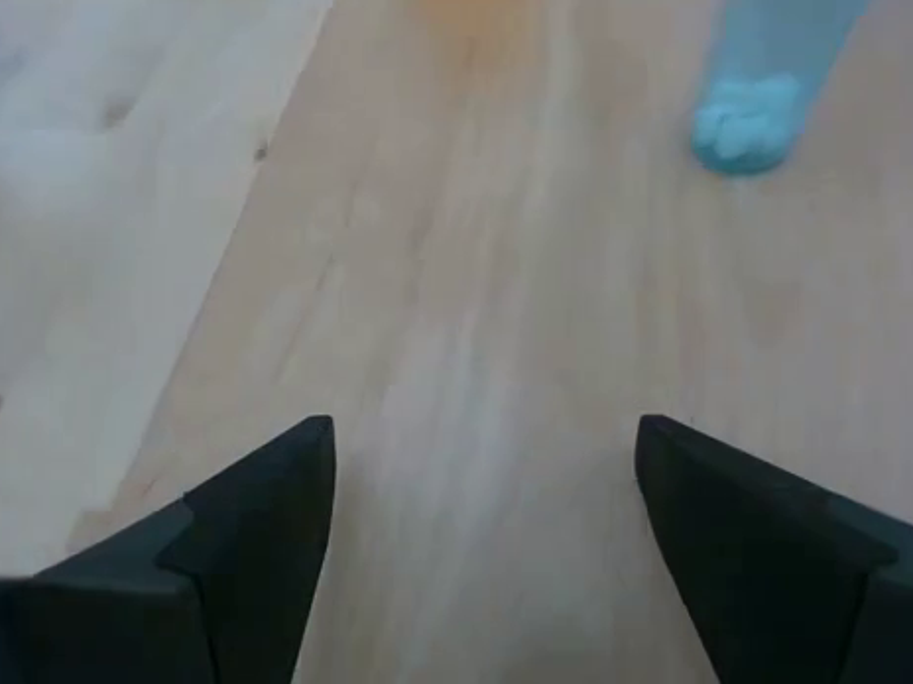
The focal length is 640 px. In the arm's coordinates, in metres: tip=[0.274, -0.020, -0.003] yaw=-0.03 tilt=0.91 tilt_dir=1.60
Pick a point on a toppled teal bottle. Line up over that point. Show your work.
Toppled teal bottle: pixel (788, 16)
Where the gripper would land: (492, 463)
Gap right in the picture ≈ 0.057 m
Gap up in the picture ≈ 0.065 m
Picture right, in the arm's axes = (cos(yaw), sin(yaw)) = (cos(-0.03), sin(-0.03)) = (1.000, -0.030)
Picture up, in the arm's axes = (-sin(yaw), cos(yaw)) = (0.030, 1.000)
Move = gap right · picture right + gap up · picture up = 0.057 · (1.000, -0.030) + 0.065 · (0.030, 1.000) = (0.059, 0.063) m
New position = tip + move = (0.274, -0.020) + (0.059, 0.063) = (0.333, 0.043) m
Distance to move = √(0.059² + 0.063²) = 0.086 m
Lined up before the move (within 0.02 m)? 0.086 ≥ 0.02, so no
